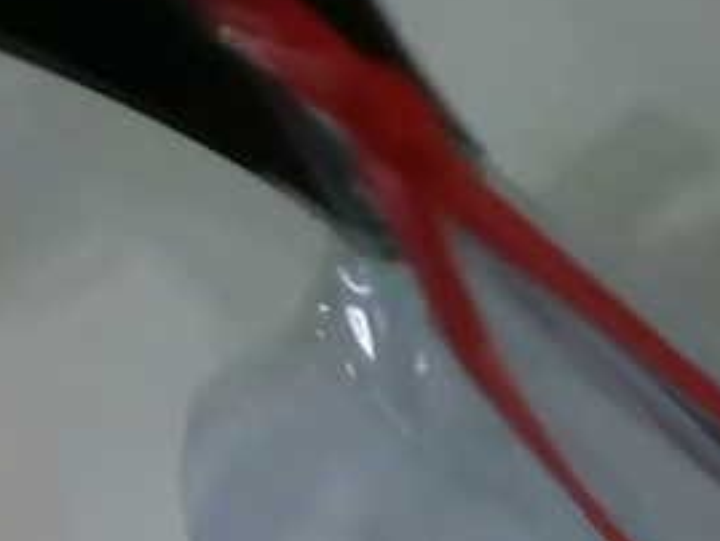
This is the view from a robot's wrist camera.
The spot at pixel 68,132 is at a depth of 0.42 metres.
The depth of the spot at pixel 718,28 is 0.37 metres.
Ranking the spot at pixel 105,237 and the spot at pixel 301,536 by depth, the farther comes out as the spot at pixel 105,237.
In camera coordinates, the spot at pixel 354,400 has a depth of 0.36 metres.
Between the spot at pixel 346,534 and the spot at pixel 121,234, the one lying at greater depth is the spot at pixel 121,234.
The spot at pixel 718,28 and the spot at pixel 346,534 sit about 0.14 metres from each other.
